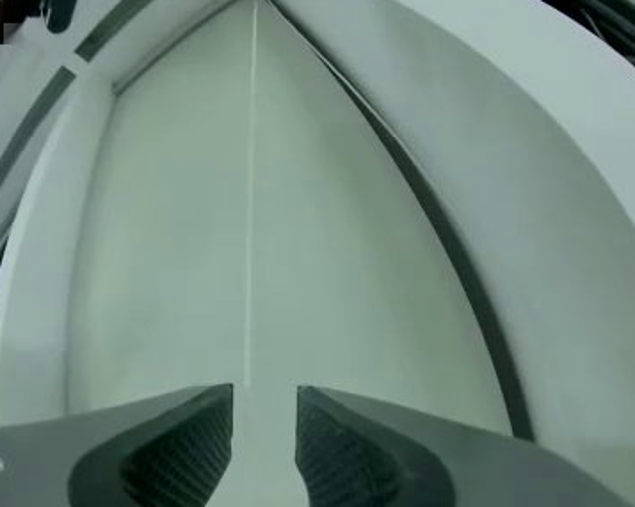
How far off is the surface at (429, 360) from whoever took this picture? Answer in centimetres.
approx. 23.2 cm
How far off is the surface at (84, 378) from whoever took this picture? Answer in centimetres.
approx. 35.9 cm
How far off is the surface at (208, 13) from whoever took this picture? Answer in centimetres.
approx. 75.1 cm
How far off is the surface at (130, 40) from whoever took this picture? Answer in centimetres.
approx. 73.4 cm
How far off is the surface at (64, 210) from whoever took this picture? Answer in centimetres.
approx. 51.2 cm
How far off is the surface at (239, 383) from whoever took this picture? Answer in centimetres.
approx. 27.7 cm
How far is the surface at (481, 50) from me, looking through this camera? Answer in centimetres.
approx. 12.5 cm
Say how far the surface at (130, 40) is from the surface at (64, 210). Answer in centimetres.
approx. 77.9 cm
